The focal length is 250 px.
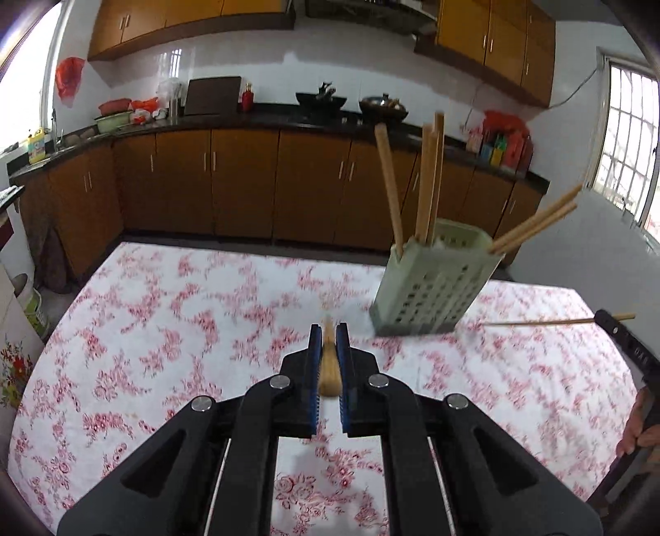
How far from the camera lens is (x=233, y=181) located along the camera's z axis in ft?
4.249

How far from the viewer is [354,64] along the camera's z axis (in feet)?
4.469

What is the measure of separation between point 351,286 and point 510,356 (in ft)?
0.932

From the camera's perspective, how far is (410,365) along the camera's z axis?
28.3 centimetres

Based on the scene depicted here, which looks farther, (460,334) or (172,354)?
(460,334)

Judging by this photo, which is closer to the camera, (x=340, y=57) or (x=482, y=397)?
(x=482, y=397)

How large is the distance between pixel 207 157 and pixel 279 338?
1.291 m

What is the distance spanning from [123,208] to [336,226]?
1482 mm

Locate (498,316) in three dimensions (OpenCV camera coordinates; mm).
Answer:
(309, 88, 383)

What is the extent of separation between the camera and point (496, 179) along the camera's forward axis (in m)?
1.340

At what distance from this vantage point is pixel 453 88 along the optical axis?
56.65 inches

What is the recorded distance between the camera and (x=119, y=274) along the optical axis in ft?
1.017

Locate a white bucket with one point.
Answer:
[29, 301]

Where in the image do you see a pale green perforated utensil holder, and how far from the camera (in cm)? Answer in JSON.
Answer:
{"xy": [433, 289], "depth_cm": 27.2}

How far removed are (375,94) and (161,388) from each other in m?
1.962

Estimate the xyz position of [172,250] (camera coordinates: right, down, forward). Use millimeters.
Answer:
(-272, -31, 382)

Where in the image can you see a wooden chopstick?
[329, 363]

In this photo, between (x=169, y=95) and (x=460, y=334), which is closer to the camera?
(x=460, y=334)

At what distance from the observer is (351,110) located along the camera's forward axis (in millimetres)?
1570

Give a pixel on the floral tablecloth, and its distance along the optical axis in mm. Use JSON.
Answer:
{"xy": [186, 297], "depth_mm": 309}

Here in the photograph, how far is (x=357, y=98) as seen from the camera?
1517 millimetres
